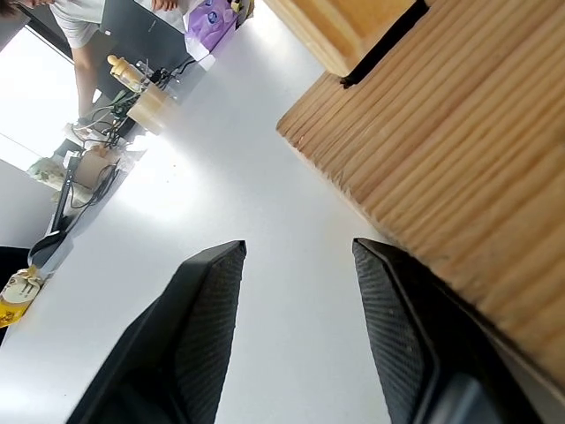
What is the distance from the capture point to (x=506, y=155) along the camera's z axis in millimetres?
68

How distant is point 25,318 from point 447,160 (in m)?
0.637

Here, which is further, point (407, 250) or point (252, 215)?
point (252, 215)

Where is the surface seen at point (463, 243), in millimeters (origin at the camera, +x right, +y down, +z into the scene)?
(43, 3, 67)

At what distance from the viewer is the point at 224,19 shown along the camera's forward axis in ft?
2.117

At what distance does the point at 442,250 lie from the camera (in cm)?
6.9

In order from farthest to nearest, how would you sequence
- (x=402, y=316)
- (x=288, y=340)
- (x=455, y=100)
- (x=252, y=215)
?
(x=252, y=215)
(x=288, y=340)
(x=455, y=100)
(x=402, y=316)

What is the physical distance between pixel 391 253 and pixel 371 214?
0.60 inches

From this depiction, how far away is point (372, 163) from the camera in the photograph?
0.301 feet

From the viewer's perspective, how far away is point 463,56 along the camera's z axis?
0.087 metres

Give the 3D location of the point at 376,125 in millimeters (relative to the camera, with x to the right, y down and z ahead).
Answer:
(31, -38, 98)

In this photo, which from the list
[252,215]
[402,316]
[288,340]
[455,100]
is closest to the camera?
[402,316]

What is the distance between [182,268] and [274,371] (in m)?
0.064

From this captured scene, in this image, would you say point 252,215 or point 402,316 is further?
point 252,215

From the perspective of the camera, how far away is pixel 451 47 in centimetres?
9.1

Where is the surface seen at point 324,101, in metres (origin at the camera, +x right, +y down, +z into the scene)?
(0.016, -0.061, 0.128)

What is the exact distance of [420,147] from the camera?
83 millimetres

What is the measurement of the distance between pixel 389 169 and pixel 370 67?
2.08 inches

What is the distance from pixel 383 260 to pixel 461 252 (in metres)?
0.018

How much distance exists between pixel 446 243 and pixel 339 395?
0.204 ft

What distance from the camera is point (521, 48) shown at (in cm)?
7.5

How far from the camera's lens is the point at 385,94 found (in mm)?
102

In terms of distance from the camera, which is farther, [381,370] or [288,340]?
[288,340]
